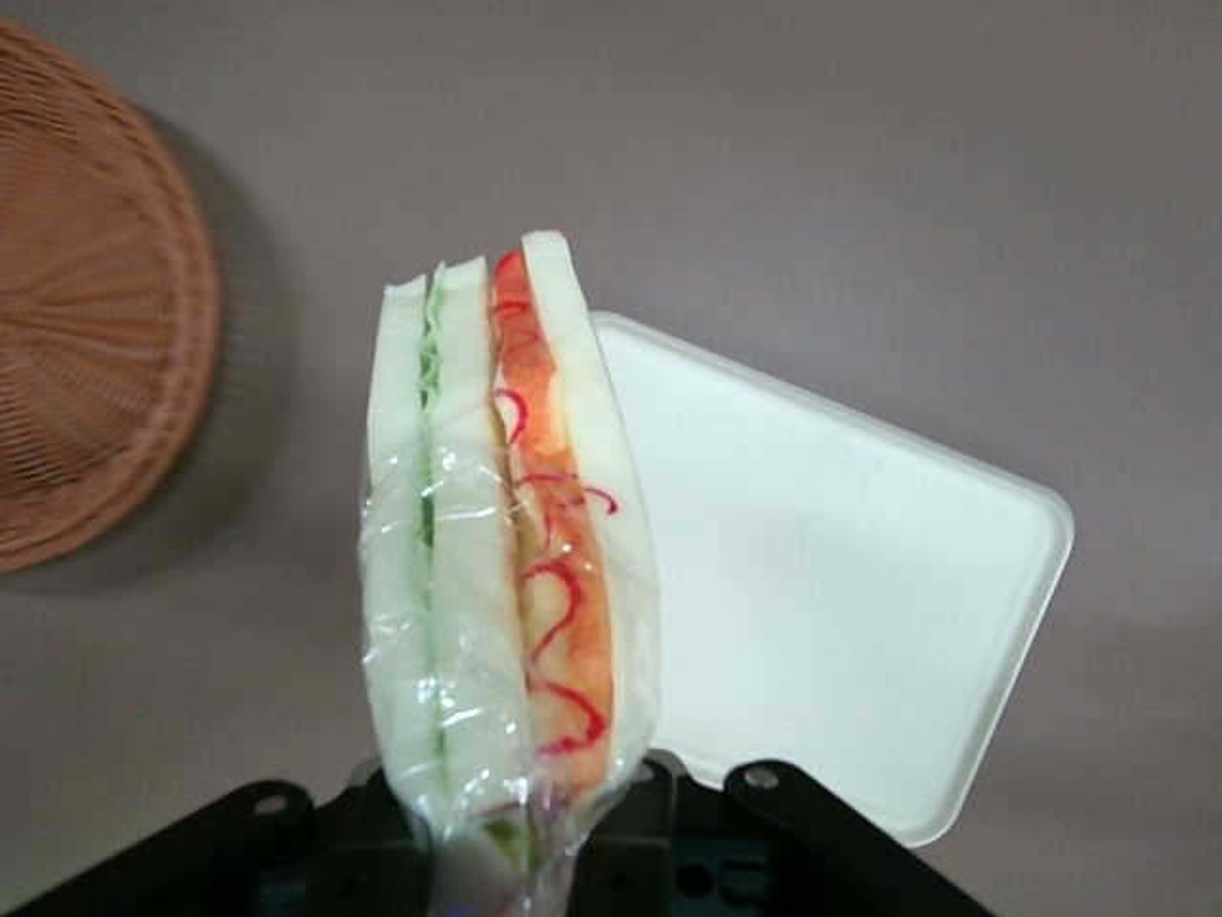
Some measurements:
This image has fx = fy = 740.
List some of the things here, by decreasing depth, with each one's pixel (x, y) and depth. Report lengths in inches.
white rectangular tray: [856, 600]; 19.7 in
brown wicker basket: [109, 289]; 16.5 in

